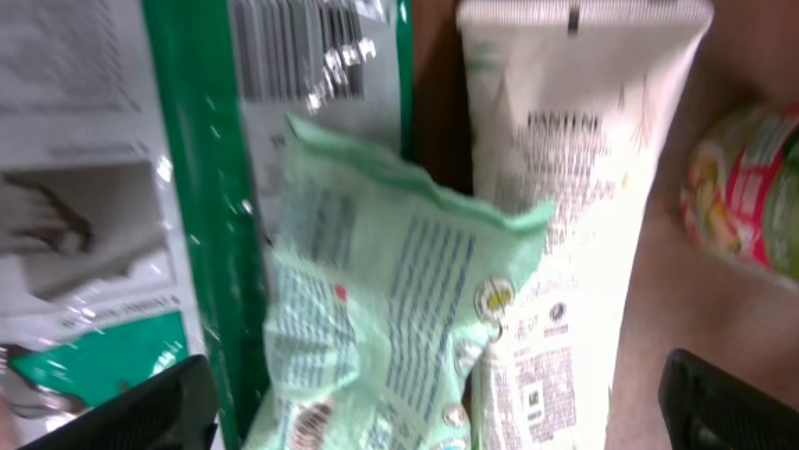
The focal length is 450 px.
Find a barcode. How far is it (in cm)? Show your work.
Position in the image: (295, 22)
Opposite edges: (232, 44), (360, 37)
Apparent span = √((360 − 232)² + (44 − 37)²) = 128 px
True span ≈ 3.7 cm
Distance from the camera = focal length × true span ÷ apparent span = 450 × 3.7 ÷ 128 = 13.0 cm
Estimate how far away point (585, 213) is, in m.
0.146
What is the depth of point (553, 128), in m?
0.135
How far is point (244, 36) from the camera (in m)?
0.129
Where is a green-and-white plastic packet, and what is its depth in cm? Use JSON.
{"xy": [404, 257], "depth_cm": 12.2}
